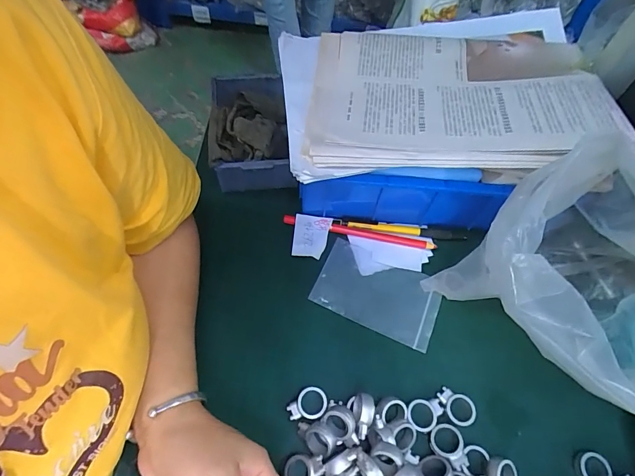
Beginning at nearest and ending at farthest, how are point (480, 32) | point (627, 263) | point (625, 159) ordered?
point (625, 159), point (627, 263), point (480, 32)

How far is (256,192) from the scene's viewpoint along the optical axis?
1.446 ft

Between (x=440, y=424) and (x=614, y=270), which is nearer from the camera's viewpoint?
(x=440, y=424)

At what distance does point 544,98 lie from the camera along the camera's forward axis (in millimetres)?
347

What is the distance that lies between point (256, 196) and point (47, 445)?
0.297 m

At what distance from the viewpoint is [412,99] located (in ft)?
1.235

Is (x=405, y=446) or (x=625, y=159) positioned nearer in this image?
(x=625, y=159)

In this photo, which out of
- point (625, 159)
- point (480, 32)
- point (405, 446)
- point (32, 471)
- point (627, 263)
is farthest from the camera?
point (480, 32)

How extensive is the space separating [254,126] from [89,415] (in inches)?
11.82

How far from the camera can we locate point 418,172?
34.3cm

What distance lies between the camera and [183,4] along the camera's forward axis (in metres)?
2.197

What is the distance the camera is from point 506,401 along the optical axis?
1.066 ft

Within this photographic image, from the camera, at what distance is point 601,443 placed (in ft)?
1.051

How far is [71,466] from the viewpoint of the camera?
21.6 cm

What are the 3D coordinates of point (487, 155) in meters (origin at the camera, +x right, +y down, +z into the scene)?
(0.148, -0.071, 0.321)

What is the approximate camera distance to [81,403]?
21.3cm

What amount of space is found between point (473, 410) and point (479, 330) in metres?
0.075

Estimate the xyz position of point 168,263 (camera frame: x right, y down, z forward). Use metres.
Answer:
(-0.128, 0.022, 0.318)

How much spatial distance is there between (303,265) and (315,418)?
148 millimetres

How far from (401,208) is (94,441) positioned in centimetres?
35.1

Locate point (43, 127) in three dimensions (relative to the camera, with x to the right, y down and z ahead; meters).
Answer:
(-0.126, -0.051, 0.170)

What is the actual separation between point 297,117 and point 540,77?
0.248m

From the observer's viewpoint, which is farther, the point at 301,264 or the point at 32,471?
the point at 301,264
